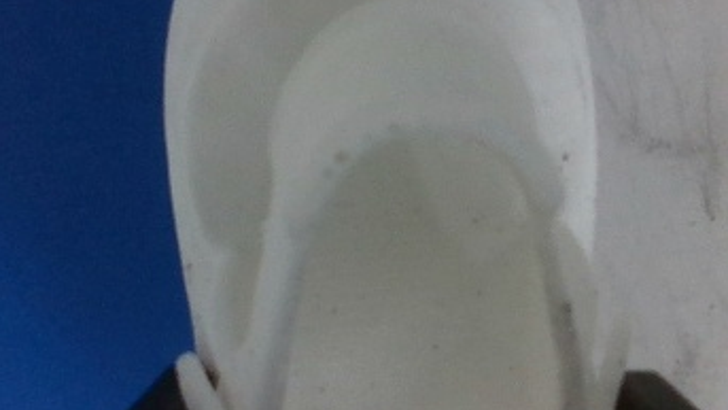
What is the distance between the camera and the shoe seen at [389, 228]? Roughly 5.6 in.
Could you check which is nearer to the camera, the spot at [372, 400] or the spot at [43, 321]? The spot at [372, 400], I think.
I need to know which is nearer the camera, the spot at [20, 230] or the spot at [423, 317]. The spot at [423, 317], by the look of it.
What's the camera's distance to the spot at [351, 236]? It's about 5.6 in away.
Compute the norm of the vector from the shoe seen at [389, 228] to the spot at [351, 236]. The distance is about 0.2 in.
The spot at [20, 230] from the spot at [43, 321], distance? ~0.8 in
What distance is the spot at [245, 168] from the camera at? I'd say 6.2 in.
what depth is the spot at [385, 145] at Estimated at 5.5 in.
